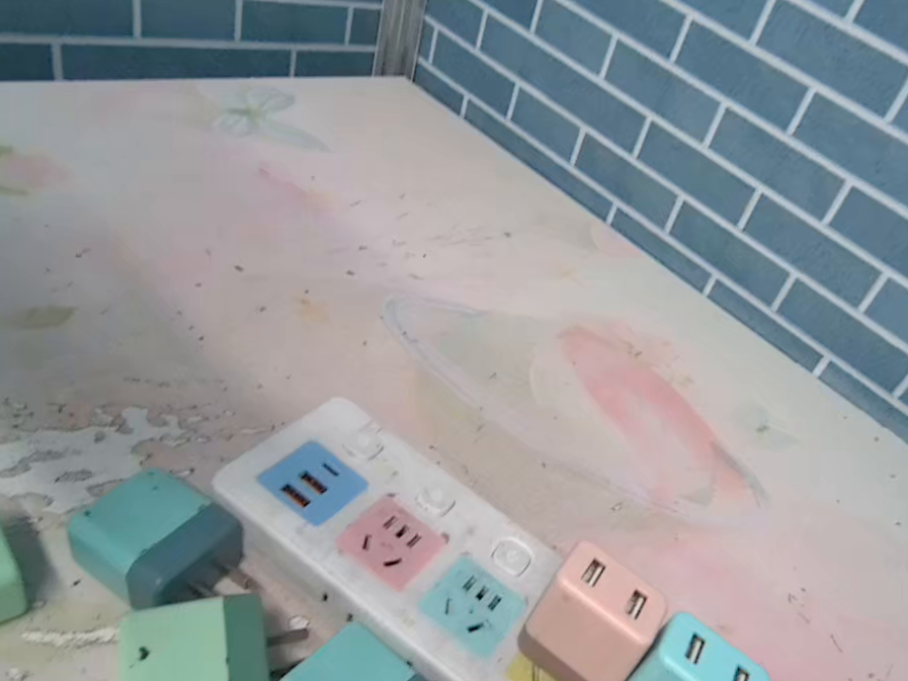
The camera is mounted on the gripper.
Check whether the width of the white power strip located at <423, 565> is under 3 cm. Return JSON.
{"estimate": false}
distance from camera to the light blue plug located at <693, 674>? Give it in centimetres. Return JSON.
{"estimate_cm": 23.3}
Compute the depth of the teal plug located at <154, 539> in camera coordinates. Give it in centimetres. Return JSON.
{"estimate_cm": 25.4}
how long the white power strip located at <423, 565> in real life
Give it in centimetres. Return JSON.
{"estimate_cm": 13.7}
